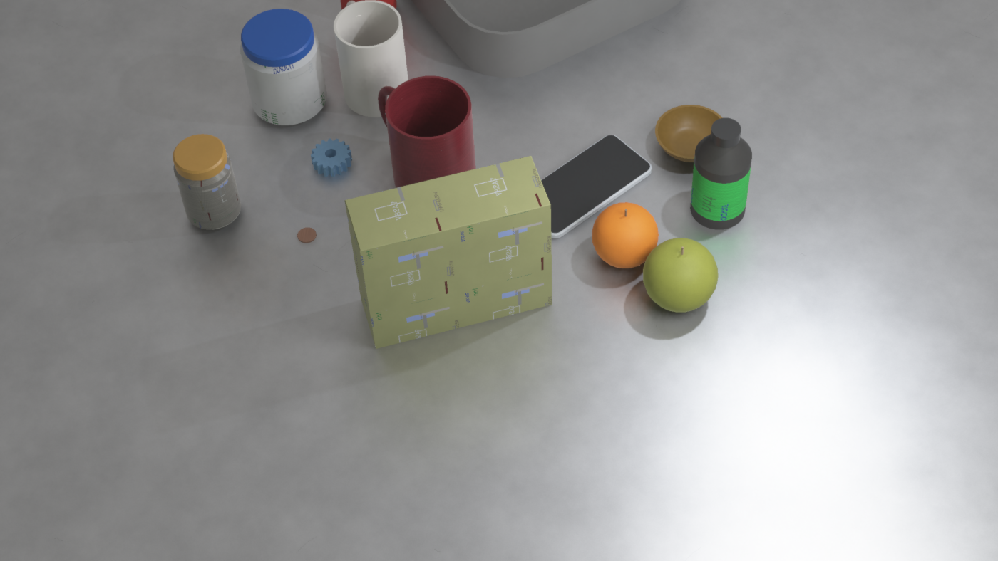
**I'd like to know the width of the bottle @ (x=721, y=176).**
Somewhere near 0.06 metres.

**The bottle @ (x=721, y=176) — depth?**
It's 1.74 metres away.

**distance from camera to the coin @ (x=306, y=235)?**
It's about 1.82 metres away.

